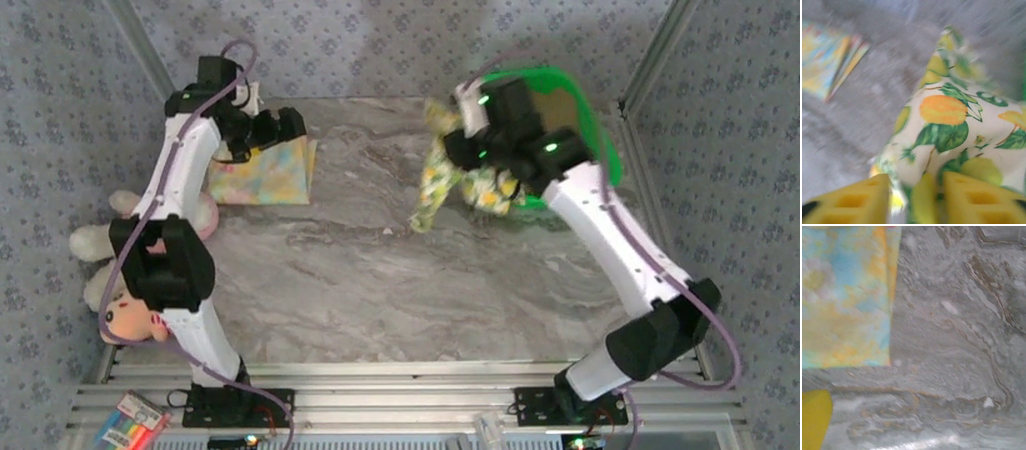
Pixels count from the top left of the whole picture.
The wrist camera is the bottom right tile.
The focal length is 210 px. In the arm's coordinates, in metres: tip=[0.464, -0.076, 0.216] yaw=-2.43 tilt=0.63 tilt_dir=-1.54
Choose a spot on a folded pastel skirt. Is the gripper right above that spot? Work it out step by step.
Folded pastel skirt: at (834, 302)
Going straight down, the gripper lands at: (875, 356)
Gap right in the picture: about -0.046 m
Gap up in the picture: about 0.063 m
Picture right, in the arm's axes = (cos(yaw), sin(yaw)) = (cos(-2.43), sin(-2.43)) = (-0.757, -0.653)
Picture up, in the arm's axes = (-sin(yaw), cos(yaw)) = (0.653, -0.757)
Move = gap right * picture right + gap up * picture up = -0.046 * (-0.757, -0.653) + 0.063 * (0.653, -0.757) = (0.076, -0.018) m
New position = tip + move = (0.464, -0.076) + (0.076, -0.018) = (0.540, -0.094) m
Length of the move = sqrt(0.076^2 + (-0.018)^2) = 0.078 m
Lined up (within 0.02 m)? 0.078 >= 0.02, so no
